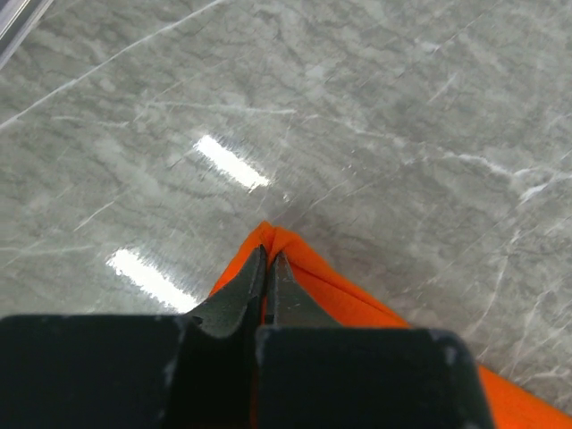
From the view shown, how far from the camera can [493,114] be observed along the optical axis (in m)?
0.236

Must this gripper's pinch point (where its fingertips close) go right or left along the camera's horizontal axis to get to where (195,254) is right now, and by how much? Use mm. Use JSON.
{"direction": "left", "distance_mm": 52}

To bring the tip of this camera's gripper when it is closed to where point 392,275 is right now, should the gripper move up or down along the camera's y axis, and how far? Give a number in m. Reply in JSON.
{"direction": "down", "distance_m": 0.022}

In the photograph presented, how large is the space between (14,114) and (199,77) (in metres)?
0.116

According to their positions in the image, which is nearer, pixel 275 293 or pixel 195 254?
pixel 275 293

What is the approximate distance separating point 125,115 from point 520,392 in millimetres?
327

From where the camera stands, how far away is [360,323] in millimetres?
235

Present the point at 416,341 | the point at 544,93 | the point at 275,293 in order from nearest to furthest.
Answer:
the point at 416,341, the point at 275,293, the point at 544,93

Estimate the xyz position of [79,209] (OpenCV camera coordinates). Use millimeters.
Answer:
(-130, -5, 219)

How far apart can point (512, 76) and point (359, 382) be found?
0.276m

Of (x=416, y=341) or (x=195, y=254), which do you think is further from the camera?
(x=195, y=254)

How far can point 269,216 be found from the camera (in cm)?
22.8

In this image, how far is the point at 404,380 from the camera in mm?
30

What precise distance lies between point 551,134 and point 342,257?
16.9 centimetres

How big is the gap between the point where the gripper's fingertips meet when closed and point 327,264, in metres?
0.090

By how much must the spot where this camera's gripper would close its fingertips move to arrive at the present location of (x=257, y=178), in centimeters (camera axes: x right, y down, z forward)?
(-1.1, -4.3, 7.7)

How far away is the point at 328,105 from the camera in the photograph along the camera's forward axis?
22.7 cm

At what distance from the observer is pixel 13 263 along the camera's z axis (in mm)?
218

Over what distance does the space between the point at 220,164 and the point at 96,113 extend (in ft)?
0.272

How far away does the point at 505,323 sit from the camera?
9.55 inches

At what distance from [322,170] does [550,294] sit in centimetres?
18.4

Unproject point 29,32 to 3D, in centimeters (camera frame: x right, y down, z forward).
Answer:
(-15.7, -11.3, 21.3)

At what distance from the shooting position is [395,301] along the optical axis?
23.6 centimetres

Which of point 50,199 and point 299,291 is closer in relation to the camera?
point 299,291

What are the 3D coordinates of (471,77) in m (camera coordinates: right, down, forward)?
(0.126, -0.094, 0.233)

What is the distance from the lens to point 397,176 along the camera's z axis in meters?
0.233

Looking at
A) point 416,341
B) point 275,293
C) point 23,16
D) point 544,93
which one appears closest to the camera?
point 416,341
